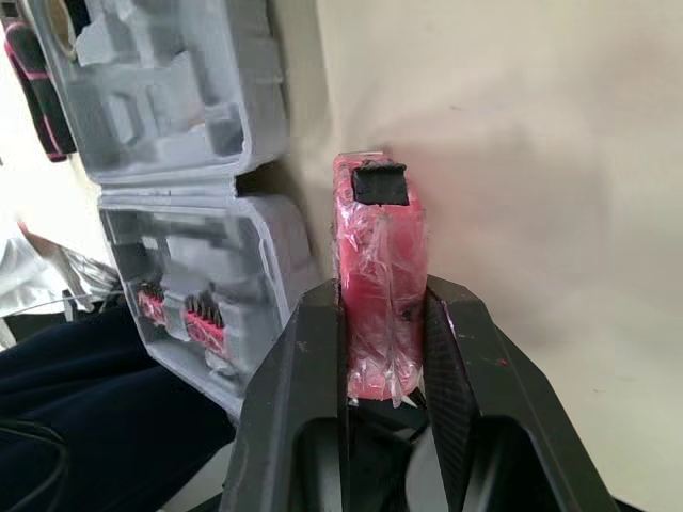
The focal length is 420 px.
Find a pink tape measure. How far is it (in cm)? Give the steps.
Location: (379, 240)
Edges: (341, 282), (427, 277)
Size in pixels = √((427 - 341)² + (282 - 277)²) = 86 px
Real size ≈ 1.7 cm
Distance = focal length · real size / size in pixels = 420 · 1.7 / 86 = 8.3 cm
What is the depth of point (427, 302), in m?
0.085
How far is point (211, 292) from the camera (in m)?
0.233
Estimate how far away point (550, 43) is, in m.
0.083
